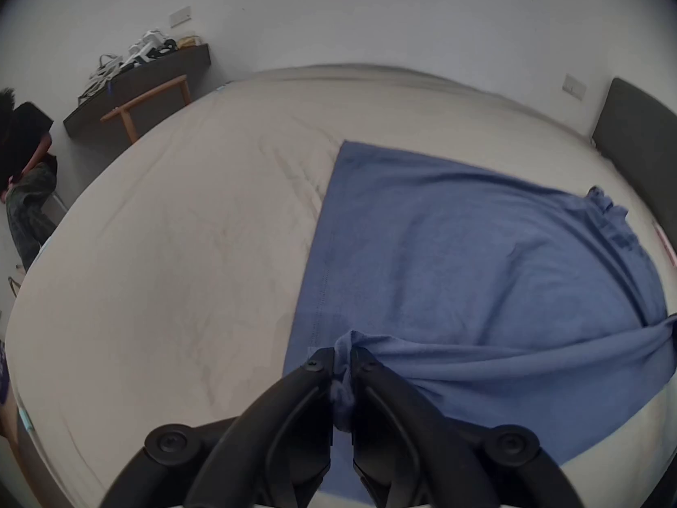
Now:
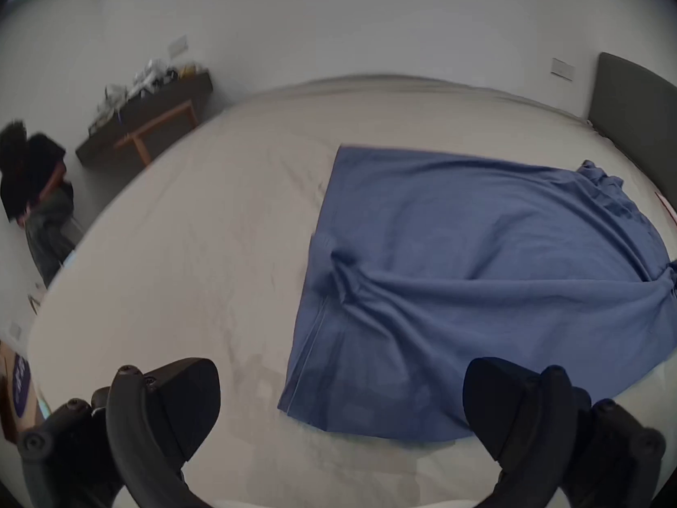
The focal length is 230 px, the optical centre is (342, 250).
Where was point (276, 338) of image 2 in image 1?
[264, 381]
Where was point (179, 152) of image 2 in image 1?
[166, 131]
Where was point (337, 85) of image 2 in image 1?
[341, 73]
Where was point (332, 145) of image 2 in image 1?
[335, 140]
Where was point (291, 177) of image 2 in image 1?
[286, 174]
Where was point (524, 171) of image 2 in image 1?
[536, 192]
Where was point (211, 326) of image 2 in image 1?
[188, 356]
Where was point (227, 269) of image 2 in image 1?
[206, 285]
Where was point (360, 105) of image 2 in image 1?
[365, 97]
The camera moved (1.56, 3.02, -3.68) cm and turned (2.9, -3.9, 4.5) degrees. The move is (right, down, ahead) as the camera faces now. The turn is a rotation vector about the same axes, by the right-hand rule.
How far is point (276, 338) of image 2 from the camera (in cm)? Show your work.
Same point in image 1: (264, 381)
Lens distortion: too large to triangulate
Depth ≈ 17.3 cm
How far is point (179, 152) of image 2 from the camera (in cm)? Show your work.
Same point in image 1: (166, 131)
Lens distortion: too large to triangulate
Depth ≈ 55.4 cm
